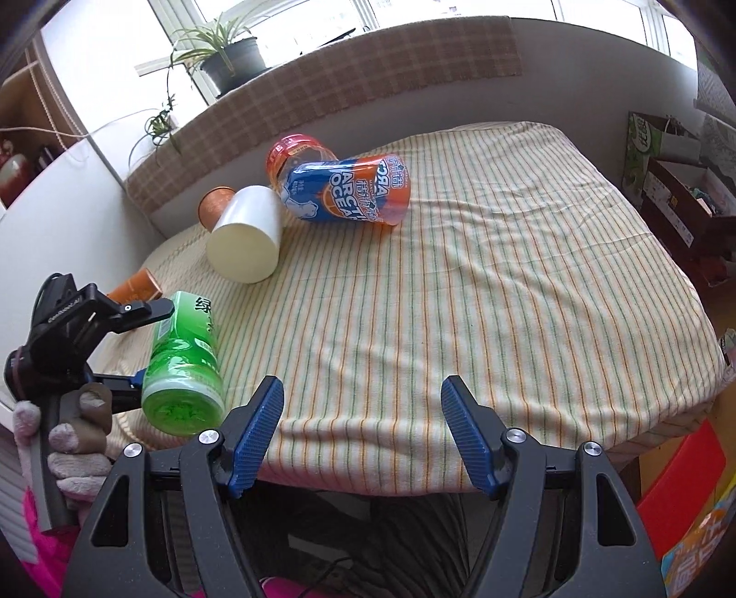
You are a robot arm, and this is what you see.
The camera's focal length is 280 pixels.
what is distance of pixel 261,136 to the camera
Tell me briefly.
0.452 metres.
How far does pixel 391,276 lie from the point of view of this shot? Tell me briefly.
Roughly 0.216 metres from the viewpoint.
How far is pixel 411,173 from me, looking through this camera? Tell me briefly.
Depth: 0.302 metres.
